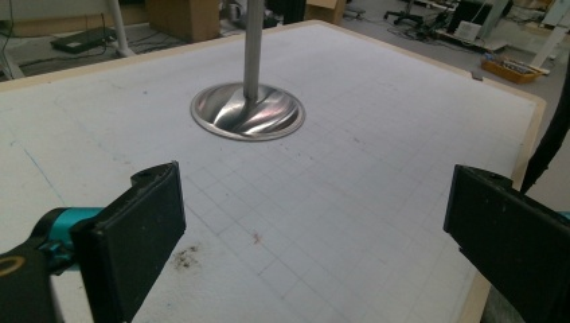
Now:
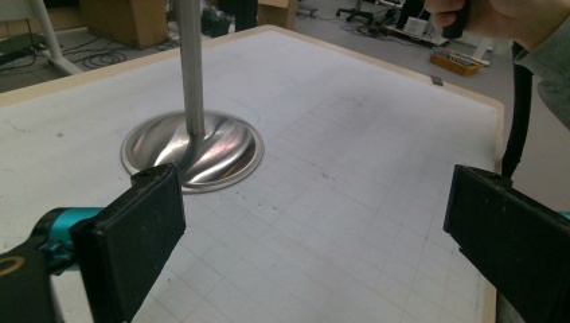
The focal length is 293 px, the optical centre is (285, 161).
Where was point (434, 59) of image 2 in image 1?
[486, 66]
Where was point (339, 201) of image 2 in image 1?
[367, 159]
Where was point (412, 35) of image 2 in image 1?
[463, 40]
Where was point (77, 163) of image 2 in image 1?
[158, 112]
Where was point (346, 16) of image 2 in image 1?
[393, 19]
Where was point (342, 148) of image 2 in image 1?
[374, 121]
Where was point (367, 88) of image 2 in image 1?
[404, 76]
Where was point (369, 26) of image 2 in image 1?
[417, 30]
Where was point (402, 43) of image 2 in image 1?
[451, 48]
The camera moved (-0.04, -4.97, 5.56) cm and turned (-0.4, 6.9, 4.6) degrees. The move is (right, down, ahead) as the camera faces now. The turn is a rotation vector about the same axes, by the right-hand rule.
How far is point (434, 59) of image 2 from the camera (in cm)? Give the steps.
Match in image 1: (486, 66)
Lens distortion: small
Corrected for the turn = (486, 66) rotated by (0.4, -6.9, -4.6) degrees = (431, 57)
Shift in x = 431 - 434 = -3 px, too small to triangulate
Depth ≈ 280.0 cm
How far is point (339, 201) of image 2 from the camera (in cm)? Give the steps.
Match in image 1: (367, 159)
Lens distortion: small
Corrected for the turn = (367, 159) rotated by (0.4, -6.9, -4.6) degrees = (330, 152)
Shift in y = 152 - 201 = -49 px
Pixels from centre = 152 - 161 = -9 px
Depth = (focal length · move down - pixels from centre · move ahead) / shift = (293 · (-4.97) - (-9) · 5.56) / (-49) = (-1456.21 - (-50.04)) / (-49) = -1406.17 / (-49) = 28.7 cm
